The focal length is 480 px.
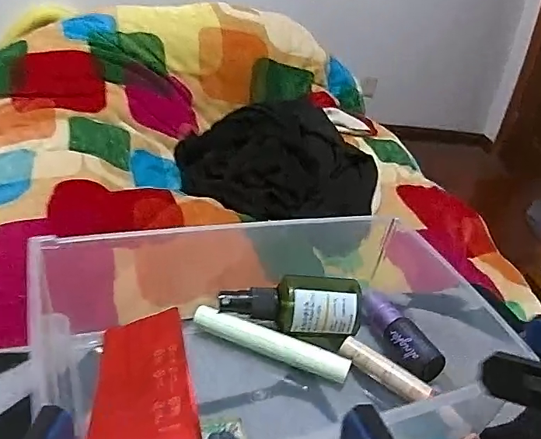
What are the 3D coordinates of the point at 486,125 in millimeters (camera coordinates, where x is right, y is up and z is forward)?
(1226, 560, 2483)

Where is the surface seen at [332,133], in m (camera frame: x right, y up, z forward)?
(0.110, 0.153, 0.834)

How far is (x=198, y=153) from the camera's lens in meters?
0.74

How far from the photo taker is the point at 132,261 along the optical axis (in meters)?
0.28

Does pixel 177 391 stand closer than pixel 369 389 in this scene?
Yes

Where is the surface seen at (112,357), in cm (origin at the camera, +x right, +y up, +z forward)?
(-9.4, -8.1, 26.5)

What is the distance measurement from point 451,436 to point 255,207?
44.9 cm

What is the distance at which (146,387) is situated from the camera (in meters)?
0.23

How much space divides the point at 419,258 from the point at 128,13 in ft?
2.46

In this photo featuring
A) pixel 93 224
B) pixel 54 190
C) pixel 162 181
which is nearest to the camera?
pixel 93 224

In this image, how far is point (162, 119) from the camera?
2.570 feet

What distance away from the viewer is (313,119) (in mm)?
856

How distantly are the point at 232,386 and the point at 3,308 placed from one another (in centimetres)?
23.3

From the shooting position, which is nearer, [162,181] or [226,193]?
[226,193]

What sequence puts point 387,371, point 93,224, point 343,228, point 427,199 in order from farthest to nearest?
point 427,199
point 93,224
point 343,228
point 387,371

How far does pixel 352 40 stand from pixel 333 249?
1.80 meters

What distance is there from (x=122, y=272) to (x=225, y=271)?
0.223 feet

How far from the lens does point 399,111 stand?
225.5 centimetres

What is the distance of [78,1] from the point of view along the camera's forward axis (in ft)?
4.71

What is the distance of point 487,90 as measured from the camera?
2.33m

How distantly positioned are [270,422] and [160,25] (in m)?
0.77

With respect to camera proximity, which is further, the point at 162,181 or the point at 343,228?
the point at 162,181

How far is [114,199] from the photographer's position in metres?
0.53
